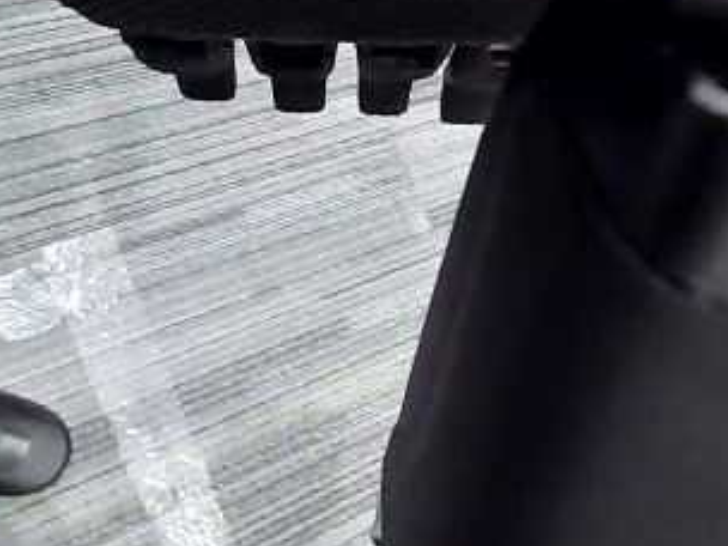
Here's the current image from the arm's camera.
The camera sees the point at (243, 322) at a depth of 600 millimeters.
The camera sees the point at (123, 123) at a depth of 568 millimeters.
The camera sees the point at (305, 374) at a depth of 618 millimeters.
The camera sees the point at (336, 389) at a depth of 627 millimeters.
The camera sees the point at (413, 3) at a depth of 67 millimeters.
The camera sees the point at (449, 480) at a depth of 72 millimeters.
